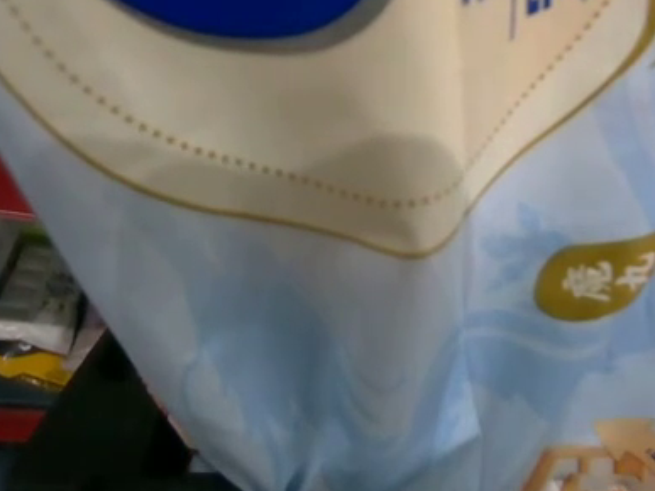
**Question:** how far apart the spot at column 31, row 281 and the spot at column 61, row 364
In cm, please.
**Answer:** 11.6

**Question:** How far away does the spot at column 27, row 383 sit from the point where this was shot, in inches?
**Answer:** 26.5

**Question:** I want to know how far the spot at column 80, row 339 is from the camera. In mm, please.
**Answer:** 680

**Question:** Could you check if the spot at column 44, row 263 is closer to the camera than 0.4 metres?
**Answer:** nope

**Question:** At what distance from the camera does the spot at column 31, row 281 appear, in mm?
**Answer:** 704

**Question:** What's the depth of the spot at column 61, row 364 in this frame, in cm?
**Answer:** 67.7

